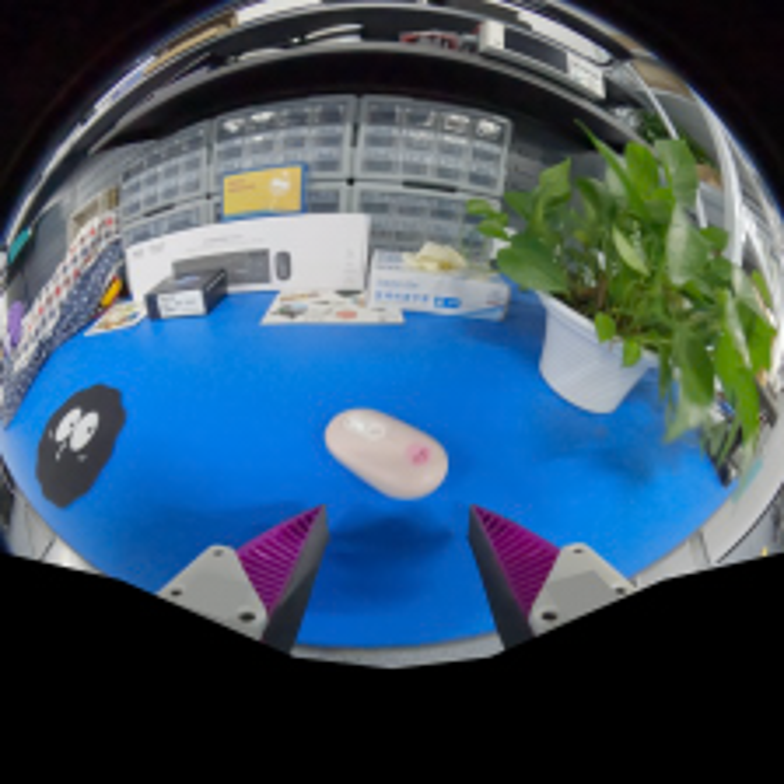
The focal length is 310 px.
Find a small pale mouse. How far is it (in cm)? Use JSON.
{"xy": [397, 460], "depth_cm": 21.4}
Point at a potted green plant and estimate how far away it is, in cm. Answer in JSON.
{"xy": [628, 285], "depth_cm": 21.2}
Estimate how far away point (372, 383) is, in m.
0.325
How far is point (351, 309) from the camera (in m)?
0.465
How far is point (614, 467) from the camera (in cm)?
24.8
